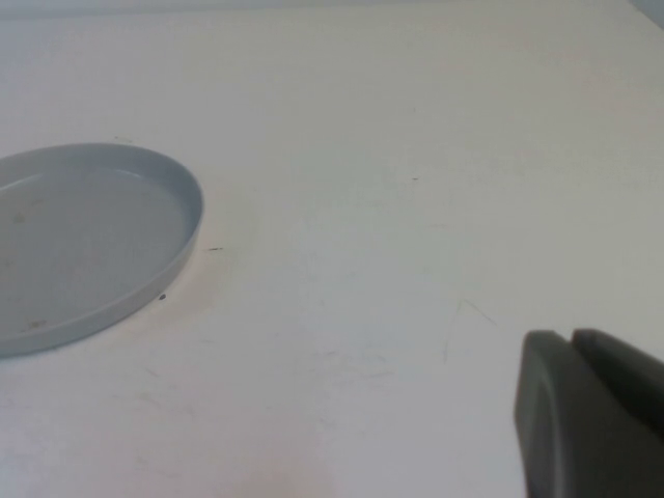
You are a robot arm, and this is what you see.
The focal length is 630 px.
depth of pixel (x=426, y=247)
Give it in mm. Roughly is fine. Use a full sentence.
The estimated depth of pixel (x=426, y=247) from the camera is 388 mm.
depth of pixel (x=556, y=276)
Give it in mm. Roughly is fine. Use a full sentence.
The estimated depth of pixel (x=556, y=276) from the camera is 367 mm.
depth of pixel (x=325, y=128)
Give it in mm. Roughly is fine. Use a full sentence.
The estimated depth of pixel (x=325, y=128) from the camera is 509 mm.
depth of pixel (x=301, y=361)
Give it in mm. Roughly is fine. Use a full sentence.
The estimated depth of pixel (x=301, y=361) from the camera is 318 mm.
